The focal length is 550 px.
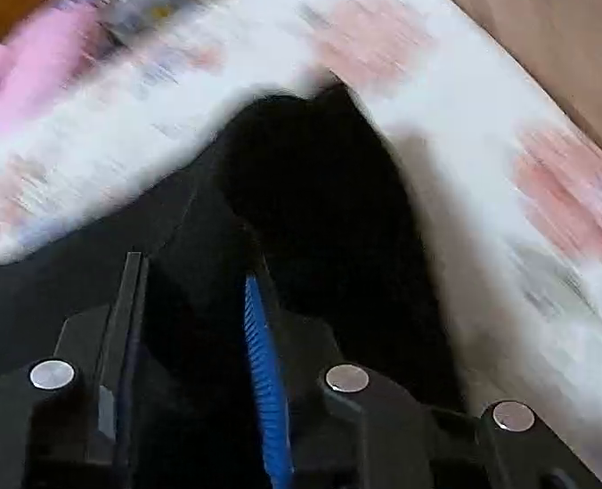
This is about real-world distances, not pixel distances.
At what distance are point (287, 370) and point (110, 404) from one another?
2.7 centimetres

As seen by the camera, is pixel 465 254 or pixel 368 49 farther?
pixel 368 49

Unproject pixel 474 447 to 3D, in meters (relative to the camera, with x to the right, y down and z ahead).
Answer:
(0.027, 0.032, 0.078)

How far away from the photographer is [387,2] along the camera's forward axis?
0.336 metres

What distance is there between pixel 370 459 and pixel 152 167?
312 millimetres

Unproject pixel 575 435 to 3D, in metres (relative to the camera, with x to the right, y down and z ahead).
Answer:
(0.087, 0.062, 0.149)

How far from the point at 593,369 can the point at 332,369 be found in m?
0.119

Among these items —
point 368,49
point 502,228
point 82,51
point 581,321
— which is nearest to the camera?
point 581,321

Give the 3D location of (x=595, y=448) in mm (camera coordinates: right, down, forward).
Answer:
(92, 66, 143)

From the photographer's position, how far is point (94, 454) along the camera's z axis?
0.211 ft

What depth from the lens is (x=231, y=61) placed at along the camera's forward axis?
1.271 ft

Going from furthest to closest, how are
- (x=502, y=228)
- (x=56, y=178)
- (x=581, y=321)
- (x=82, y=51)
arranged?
(x=82, y=51) → (x=56, y=178) → (x=502, y=228) → (x=581, y=321)

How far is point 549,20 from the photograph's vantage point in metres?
0.184

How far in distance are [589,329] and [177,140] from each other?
0.279 m

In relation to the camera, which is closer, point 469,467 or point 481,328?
point 469,467

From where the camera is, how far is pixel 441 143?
9.69 inches

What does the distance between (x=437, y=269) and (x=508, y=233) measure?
1.21 inches

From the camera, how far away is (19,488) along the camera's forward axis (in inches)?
2.11

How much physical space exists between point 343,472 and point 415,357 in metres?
0.099

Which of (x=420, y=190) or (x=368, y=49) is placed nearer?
(x=420, y=190)

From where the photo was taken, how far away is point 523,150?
8.67 inches

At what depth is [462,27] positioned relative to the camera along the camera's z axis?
28.5cm

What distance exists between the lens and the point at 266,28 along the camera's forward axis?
1.279 feet
